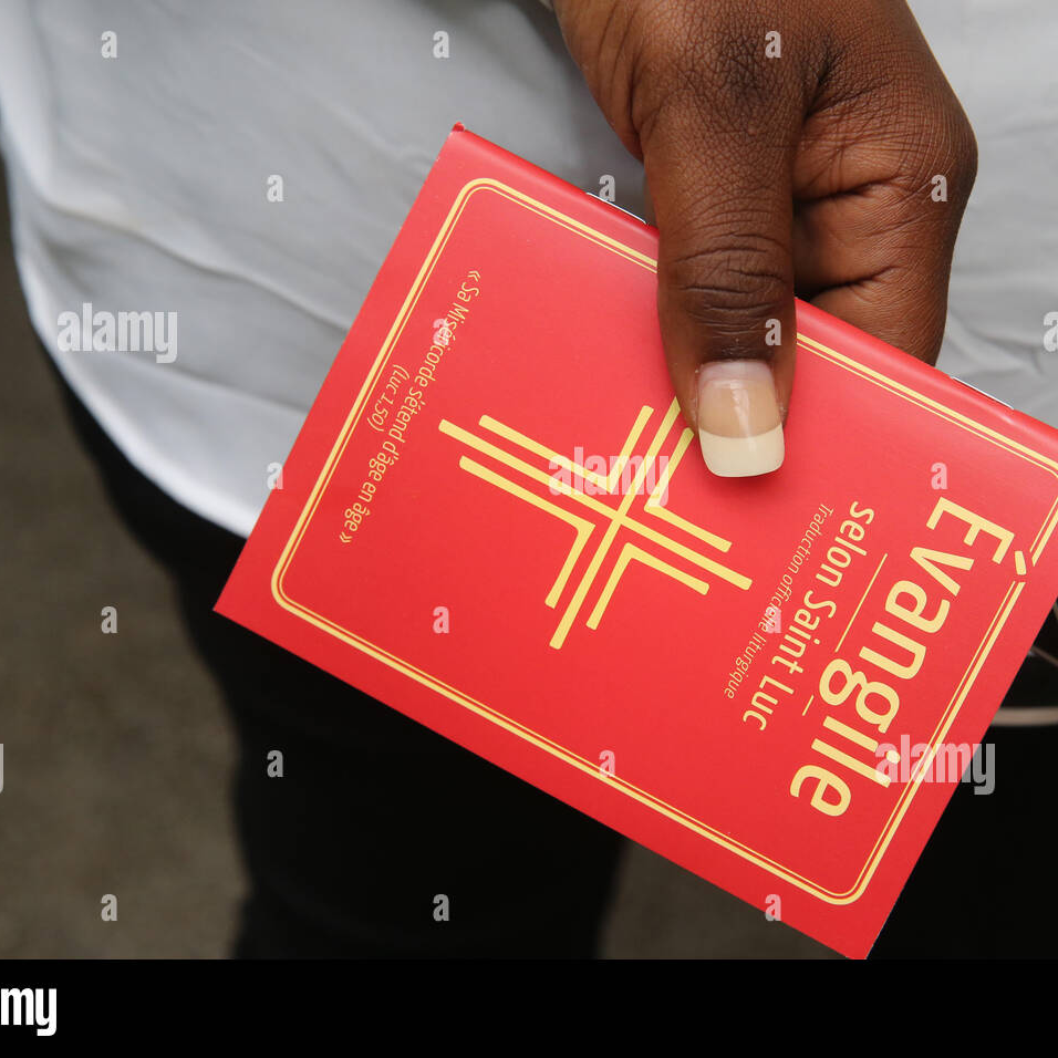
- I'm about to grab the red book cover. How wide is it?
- ~9.4cm
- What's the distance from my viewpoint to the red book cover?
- ~23.7cm
